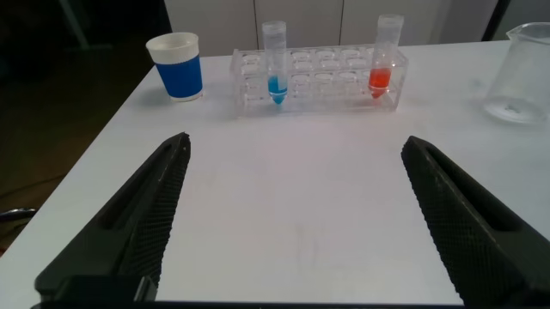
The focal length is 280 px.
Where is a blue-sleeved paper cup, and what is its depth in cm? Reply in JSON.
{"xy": [184, 75], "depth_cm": 43.1}
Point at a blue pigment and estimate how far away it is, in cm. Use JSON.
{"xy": [278, 93], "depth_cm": 39.7}
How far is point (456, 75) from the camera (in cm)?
47.6
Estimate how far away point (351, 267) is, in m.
0.235
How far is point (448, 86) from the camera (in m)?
0.453
